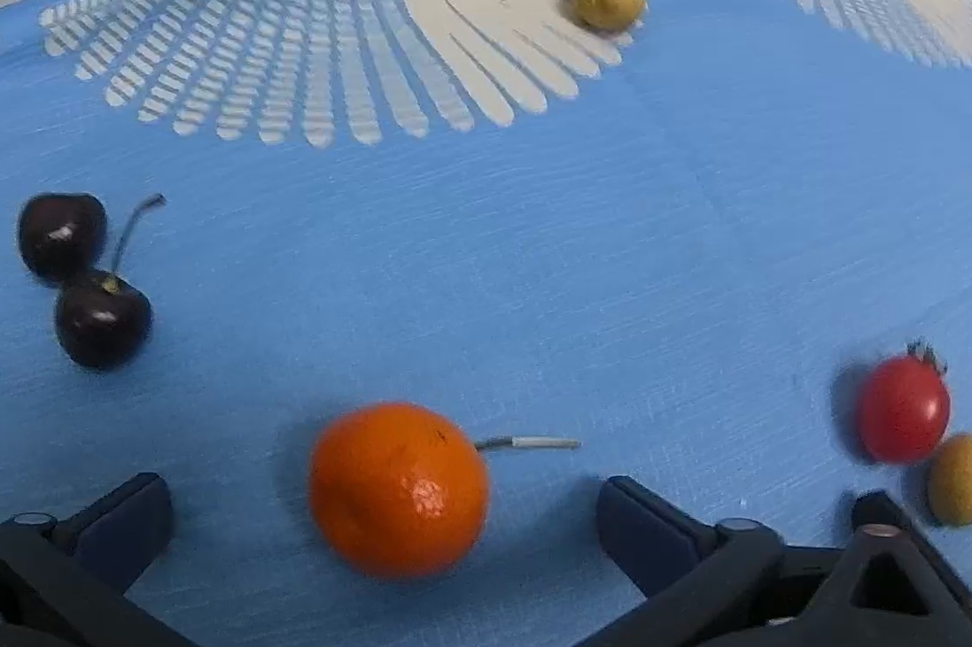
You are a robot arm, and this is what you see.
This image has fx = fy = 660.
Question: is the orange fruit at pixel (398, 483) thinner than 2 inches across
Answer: Yes.

